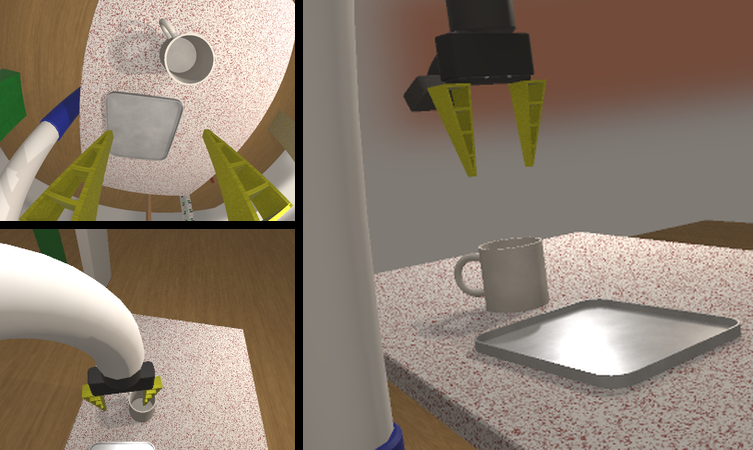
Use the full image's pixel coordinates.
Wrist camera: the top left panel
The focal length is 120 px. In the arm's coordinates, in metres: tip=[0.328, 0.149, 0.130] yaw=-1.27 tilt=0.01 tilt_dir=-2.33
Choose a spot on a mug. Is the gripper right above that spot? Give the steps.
Mug: pixel (185, 55)
Going straight down, the gripper lands at: (152, 80)
Gap right in the image ≈ 0.066 m
Gap up in the image ≈ 0.055 m
Image right, in the arm's axes = (cos(yaw), sin(yaw)) = (cos(-1.27), sin(-1.27)) = (0.296, -0.955)
Image up, in the arm's axes = (-sin(yaw), cos(yaw)) = (0.955, 0.296)
Move = gap right × image right + gap up × image up = 0.066 × (0.296, -0.955) + 0.055 × (0.955, 0.296) = (0.072, -0.047) m
Goal = tip + move = (0.328, 0.149) + (0.072, -0.047) = (0.400, 0.102) m
Length of the move = √(0.072² + (-0.047)²) = 0.086 m
Lined up (within 0.02 m)? 0.086 ≥ 0.02, so no
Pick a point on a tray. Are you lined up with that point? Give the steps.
Tray: pixel (142, 124)
Going straight down, the gripper lands at: (152, 80)
Gap right in the image ≈ -0.024 m
Gap up in the image ≈ -0.115 m
Image right, in the arm's axes = (cos(yaw), sin(yaw)) = (cos(-1.27), sin(-1.27)) = (0.296, -0.955)
Image up, in the arm's axes = (-sin(yaw), cos(yaw)) = (0.955, 0.296)
Move = gap right × image right + gap up × image up = -0.024 × (0.296, -0.955) + (-0.115) × (0.955, 0.296) = (-0.117, -0.011) m
Goal = tip + move = (0.328, 0.149) + (-0.117, -0.011) = (0.211, 0.138) m
Length of the move = √((-0.117)² + (-0.011)²) = 0.118 m
Lined up (within 0.02 m)? 0.118 ≥ 0.02, so no
